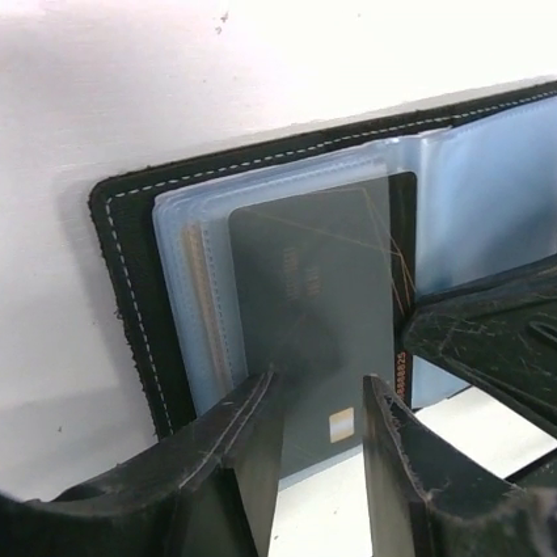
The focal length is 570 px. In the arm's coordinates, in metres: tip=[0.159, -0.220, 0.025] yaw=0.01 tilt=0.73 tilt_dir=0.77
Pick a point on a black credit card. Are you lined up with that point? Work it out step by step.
Black credit card: pixel (319, 241)
Spot straight below the gripper: (299, 368)
Offset right in the image ≈ 0.006 m
Offset up in the image ≈ 0.035 m
Image right, in the arm's axes = (cos(yaw), sin(yaw)) = (cos(0.01), sin(0.01)) = (1.000, 0.010)
Image up, in the arm's axes = (-sin(yaw), cos(yaw)) = (-0.010, 1.000)
Move = offset right · image right + offset up · image up = 0.006 · (1.000, 0.010) + 0.035 · (-0.010, 1.000) = (0.006, 0.035) m
Target = tip + move = (0.159, -0.220) + (0.006, 0.035) = (0.165, -0.185) m
Length of the move = √(0.006² + 0.035²) = 0.036 m
Lined up (within 0.02 m)? 0.036 ≥ 0.02, so no
